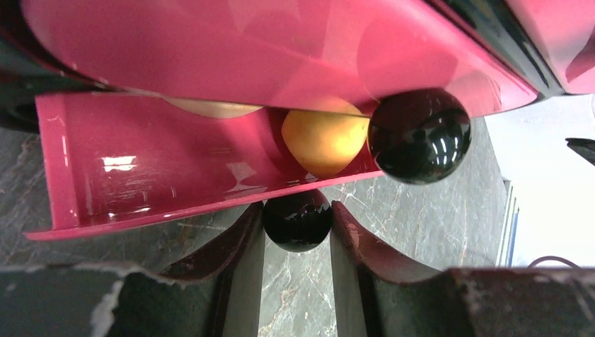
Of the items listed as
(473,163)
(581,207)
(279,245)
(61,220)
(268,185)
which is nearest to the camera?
(61,220)

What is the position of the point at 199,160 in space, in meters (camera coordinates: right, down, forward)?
(-0.042, -0.003, 0.131)

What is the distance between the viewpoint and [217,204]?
117 millimetres

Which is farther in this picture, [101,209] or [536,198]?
[536,198]

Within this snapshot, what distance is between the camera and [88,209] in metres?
0.102

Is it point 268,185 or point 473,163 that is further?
point 473,163

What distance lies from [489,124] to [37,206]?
1.975 ft

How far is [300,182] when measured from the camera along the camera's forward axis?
0.155 metres

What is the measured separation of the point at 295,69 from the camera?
0.070 meters

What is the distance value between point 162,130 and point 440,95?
0.332 feet

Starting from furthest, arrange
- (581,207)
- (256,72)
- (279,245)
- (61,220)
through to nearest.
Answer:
(581,207) > (279,245) > (61,220) > (256,72)

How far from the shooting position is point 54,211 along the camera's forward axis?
0.089m

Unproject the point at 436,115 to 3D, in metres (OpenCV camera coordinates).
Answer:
(0.039, -0.015, 0.085)

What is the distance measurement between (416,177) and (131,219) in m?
0.093

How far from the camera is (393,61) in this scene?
2.91 inches

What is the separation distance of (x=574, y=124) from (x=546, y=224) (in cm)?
24.3

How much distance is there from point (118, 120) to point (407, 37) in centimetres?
10.1

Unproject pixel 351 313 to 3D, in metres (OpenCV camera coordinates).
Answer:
(0.015, 0.040, 0.083)

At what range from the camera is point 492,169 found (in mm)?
512

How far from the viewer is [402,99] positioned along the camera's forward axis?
89 millimetres

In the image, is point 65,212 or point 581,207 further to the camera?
point 581,207

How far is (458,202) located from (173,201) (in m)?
0.360

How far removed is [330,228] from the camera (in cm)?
13.3
